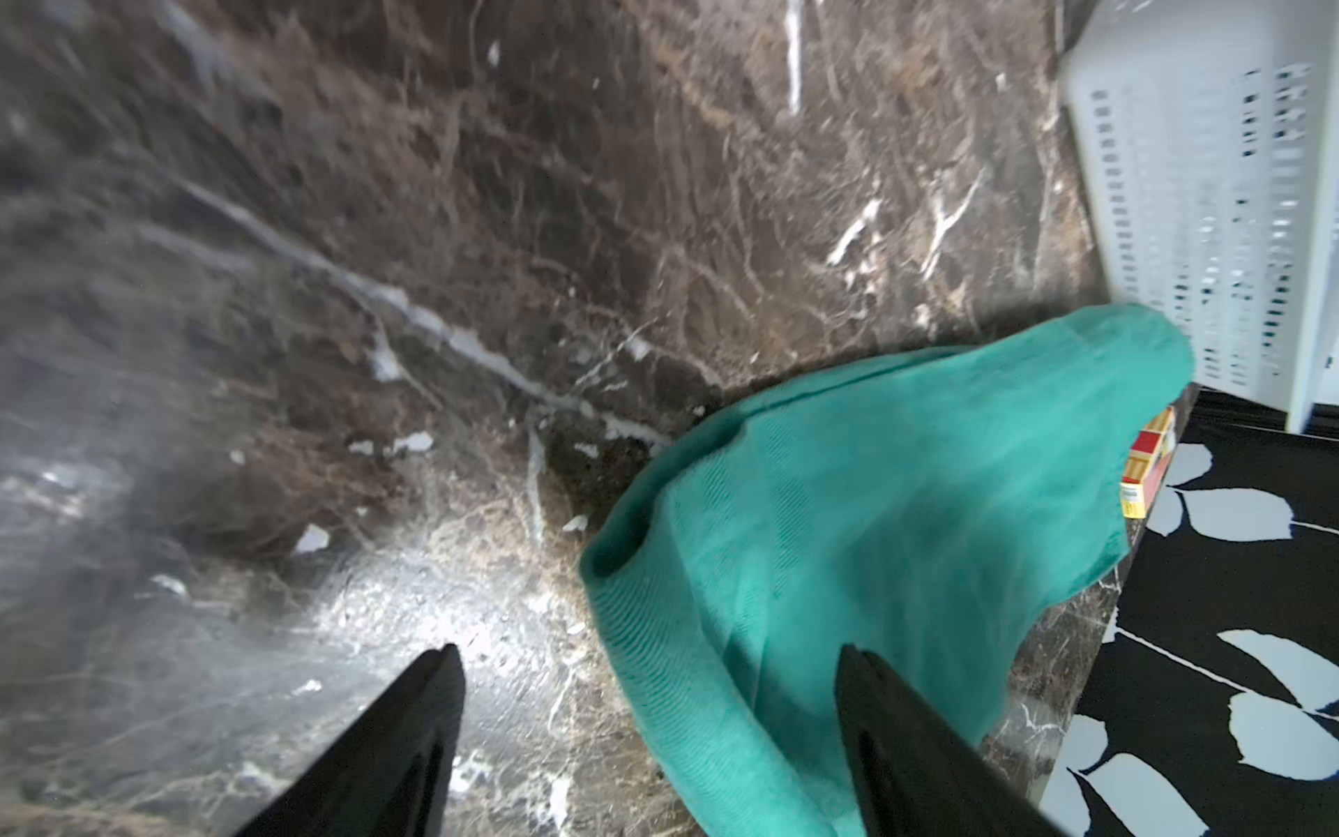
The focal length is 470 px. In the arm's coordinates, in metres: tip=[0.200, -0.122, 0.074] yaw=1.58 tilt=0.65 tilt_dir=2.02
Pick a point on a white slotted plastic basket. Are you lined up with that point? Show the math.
White slotted plastic basket: pixel (1201, 85)
Spot straight below the gripper: (546, 545)
Gap right in the image ~ 0.293 m
Gap up in the image ~ 0.159 m
Image right, in the arm's axes = (cos(yaw), sin(yaw)) = (cos(1.58), sin(1.58)) = (-0.009, 1.000)
Image up, in the arm's axes = (-sin(yaw), cos(yaw)) = (-1.000, -0.009)
Move = gap right * image right + gap up * image up = 0.293 * (-0.009, 1.000) + 0.159 * (-1.000, -0.009) = (-0.162, 0.292) m
New position = tip + move = (0.200, -0.122) + (-0.162, 0.292) = (0.038, 0.170) m
Length of the move = sqrt((-0.162)**2 + 0.292**2) = 0.334 m
Lined up (within 0.02 m)? 0.334 >= 0.02, so no
